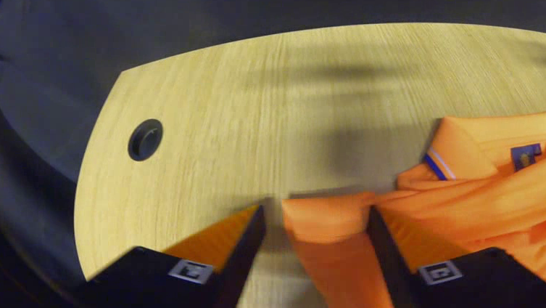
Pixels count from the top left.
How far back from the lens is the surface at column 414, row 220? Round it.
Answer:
Roughly 13 cm from the viewpoint.
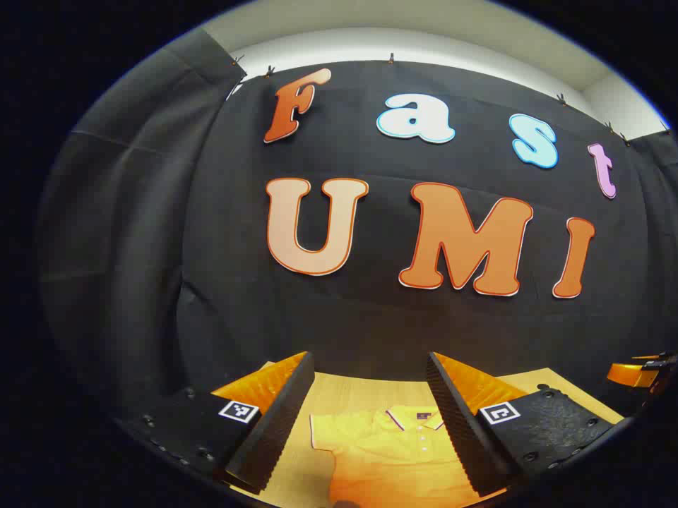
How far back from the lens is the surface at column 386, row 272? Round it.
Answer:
Roughly 60 cm from the viewpoint.
